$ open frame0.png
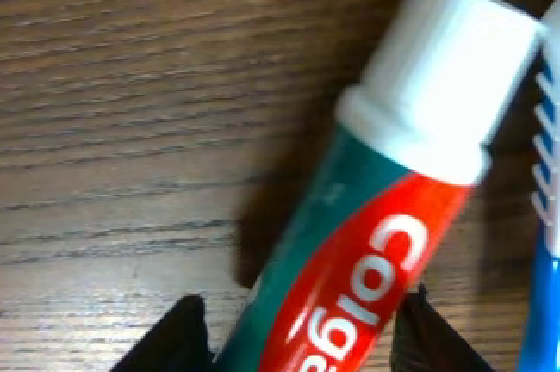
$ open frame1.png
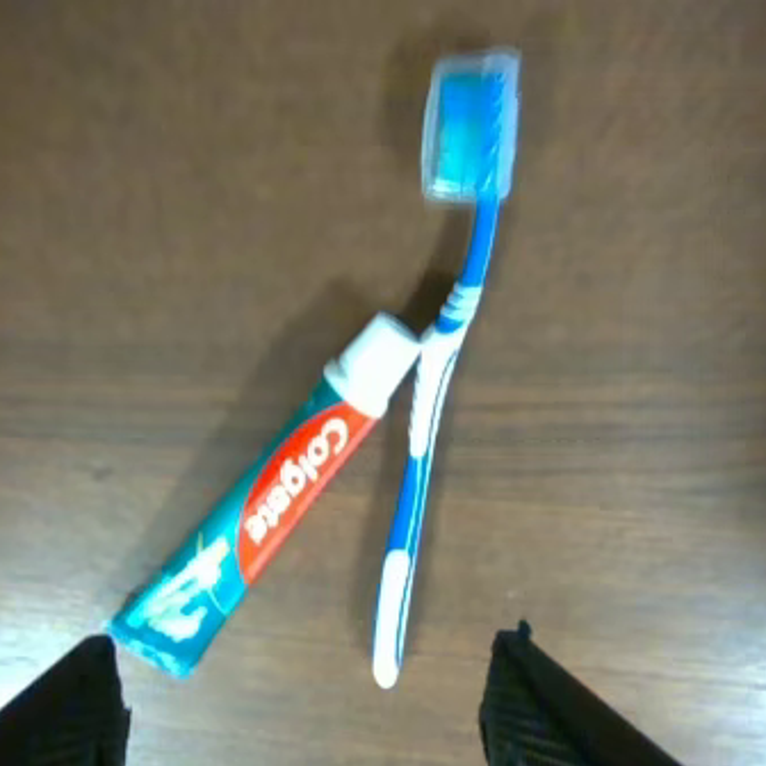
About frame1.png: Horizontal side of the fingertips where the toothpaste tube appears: left
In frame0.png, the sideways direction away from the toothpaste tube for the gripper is left.
